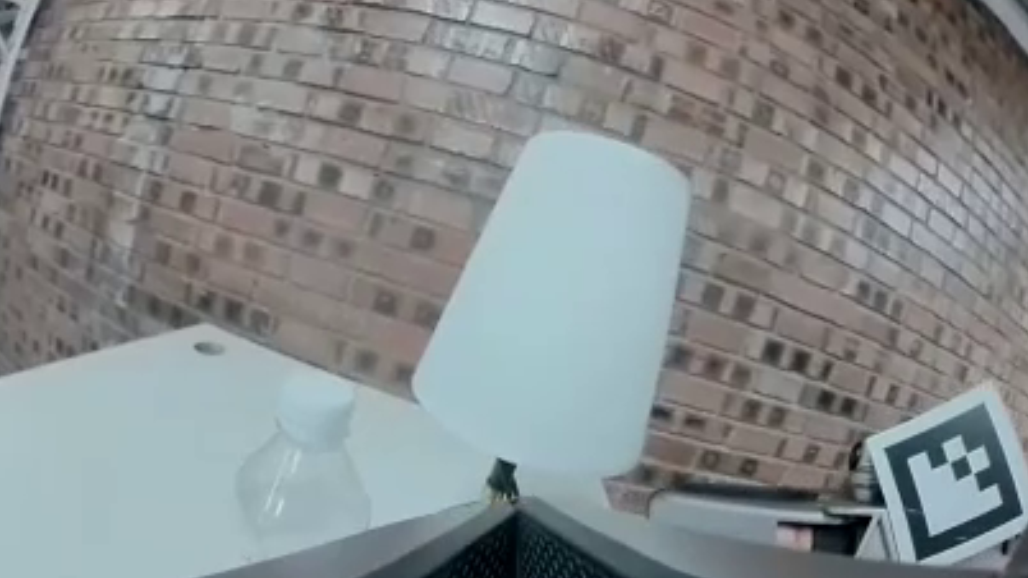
**Question:** Measure the width of the shade near [558, 305] from the image. (in mm) Leave out the unit.
**Answer:** 118

**Question:** Estimate the physical length of the shade near [558, 305] from the picture. (in mm) Leave out the unit.
**Answer:** 171

**Question:** Estimate the real-world distance between the shade near [558, 305] and the bottle near [297, 466]. (in mm) Leave out the unit.
**Answer:** 140

**Question:** At what distance from the camera does the shade near [558, 305] appear? (in mm) Leave out the unit.
**Answer:** 187

